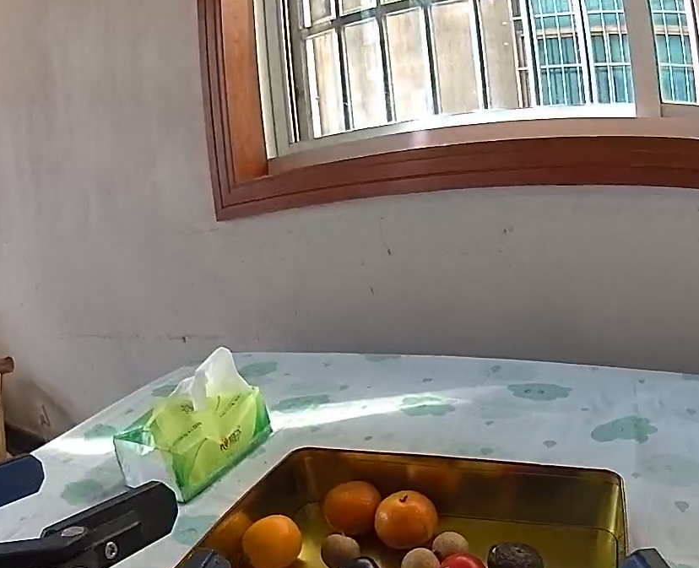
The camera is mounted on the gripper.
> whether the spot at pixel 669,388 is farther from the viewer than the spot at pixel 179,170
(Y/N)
N.
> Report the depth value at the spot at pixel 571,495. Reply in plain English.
It's 11.3 inches away.
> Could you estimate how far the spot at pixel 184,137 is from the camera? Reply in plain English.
That's 40.6 inches.
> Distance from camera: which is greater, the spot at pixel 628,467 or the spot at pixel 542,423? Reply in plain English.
My answer is the spot at pixel 542,423.
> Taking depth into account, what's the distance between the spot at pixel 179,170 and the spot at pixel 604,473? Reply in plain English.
About 39.6 inches.
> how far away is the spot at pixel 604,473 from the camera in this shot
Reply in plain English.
10.9 inches.
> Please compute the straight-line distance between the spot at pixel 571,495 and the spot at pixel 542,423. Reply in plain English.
That's roughly 6.7 inches.
